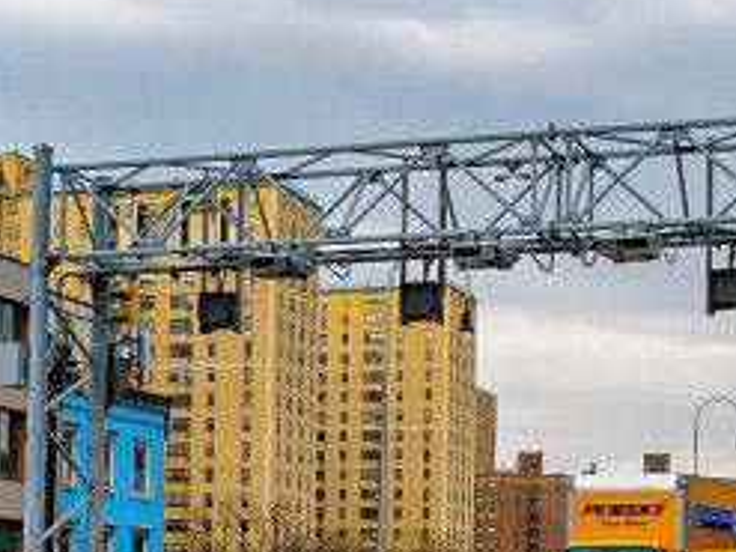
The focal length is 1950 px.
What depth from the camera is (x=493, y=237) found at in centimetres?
2994

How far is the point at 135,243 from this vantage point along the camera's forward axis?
31.9 metres

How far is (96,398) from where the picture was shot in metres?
32.9

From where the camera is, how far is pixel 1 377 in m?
31.8

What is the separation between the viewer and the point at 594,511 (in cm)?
3784

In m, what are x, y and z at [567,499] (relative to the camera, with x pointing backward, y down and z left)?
(-38.79, 4.43, -3.93)

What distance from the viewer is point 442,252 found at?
30554 mm

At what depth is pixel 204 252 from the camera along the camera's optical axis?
103 ft

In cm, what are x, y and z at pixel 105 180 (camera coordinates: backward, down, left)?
(-3267, -160, 440)

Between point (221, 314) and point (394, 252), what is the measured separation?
3.28 metres

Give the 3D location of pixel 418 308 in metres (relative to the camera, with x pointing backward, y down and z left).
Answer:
(-30.50, 0.52, -0.78)

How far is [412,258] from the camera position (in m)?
30.7

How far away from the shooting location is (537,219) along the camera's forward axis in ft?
98.2
